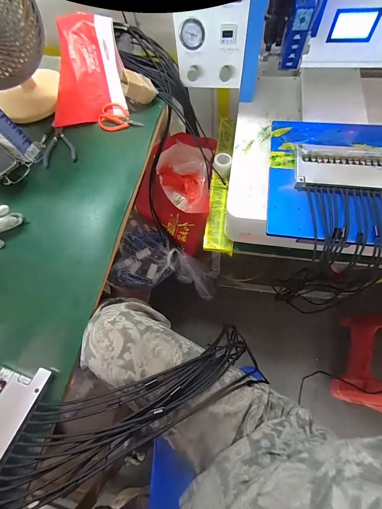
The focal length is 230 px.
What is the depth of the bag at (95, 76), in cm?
56.9
